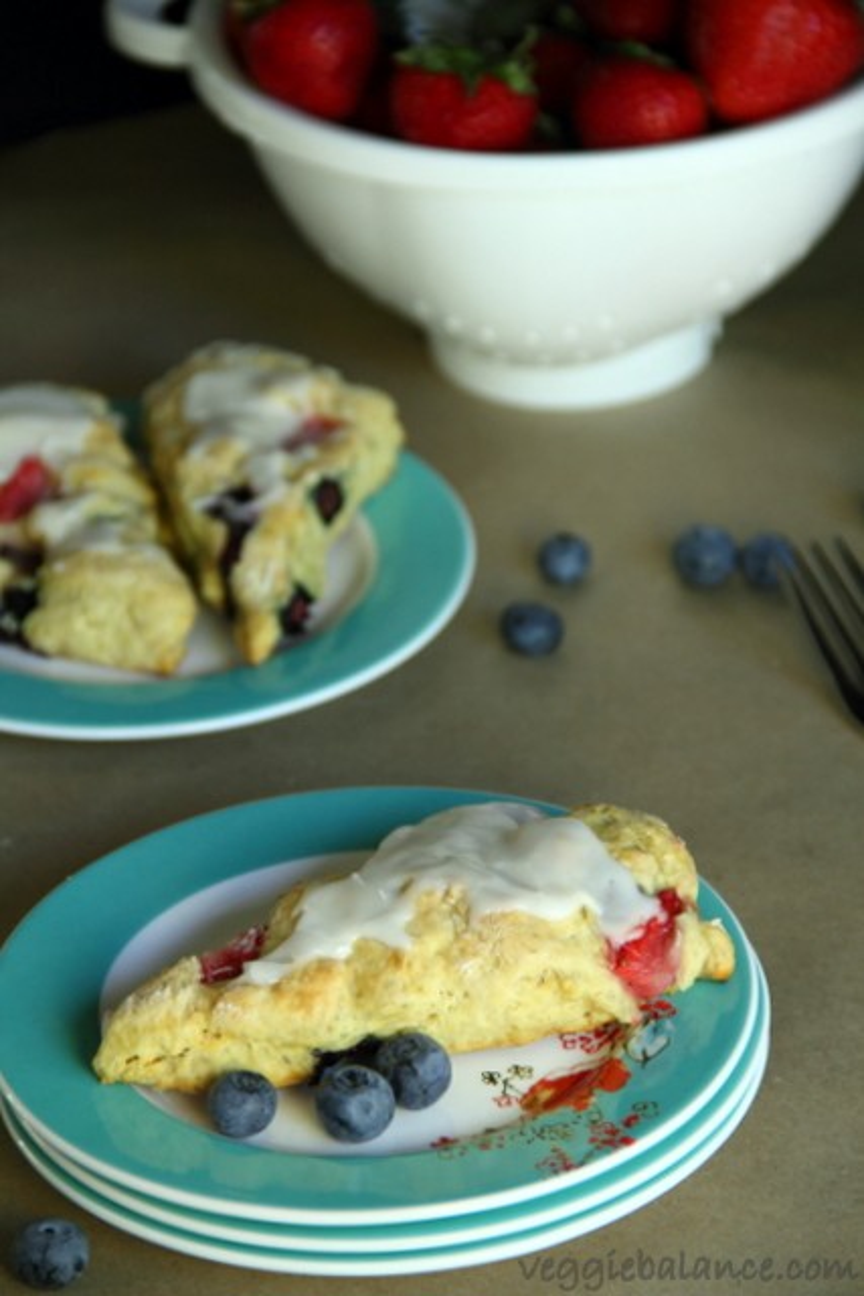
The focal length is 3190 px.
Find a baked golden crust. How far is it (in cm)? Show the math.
Location: (415, 977)
Edge pixels: (94, 1062), (719, 928)
Size in the image = sqrt((719 - 94)^2 + (1062 - 928)^2) = 639 px
Actual size ≈ 12.2 cm
Distance from the camera = focal length * actual size / size in the image = 3190 * 12.2 / 639 = 60.9 cm
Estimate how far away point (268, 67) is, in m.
0.834
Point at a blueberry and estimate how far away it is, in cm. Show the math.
Location: (413, 1068)
Edge pixels: (391, 1035), (436, 1100)
Size in the image = sqrt((436 - 391)^2 + (1100 - 1035)^2) = 79 px
Actual size ≈ 1.5 cm
Distance from the camera = focal length * actual size / size in the image = 3190 * 1.5 / 79 = 60.6 cm
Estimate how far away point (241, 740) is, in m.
0.755
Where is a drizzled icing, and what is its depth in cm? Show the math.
Location: (470, 863)
Edge pixels: (243, 968), (624, 867)
Size in the image = sqrt((624 - 243)^2 + (968 - 867)^2) = 394 px
Actual size ≈ 7.7 cm
Distance from the camera = focal length * actual size / size in the image = 3190 * 7.7 / 394 = 62.3 cm
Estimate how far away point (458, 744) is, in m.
0.749
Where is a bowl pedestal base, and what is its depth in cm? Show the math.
Location: (581, 375)
Edge pixels: (448, 377), (709, 361)
Size in the image = sqrt((709 - 448)^2 + (377 - 361)^2) = 261 px
Actual size ≈ 7.4 cm
Distance from the camera = focal length * actual size / size in the image = 3190 * 7.4 / 261 = 90.4 cm
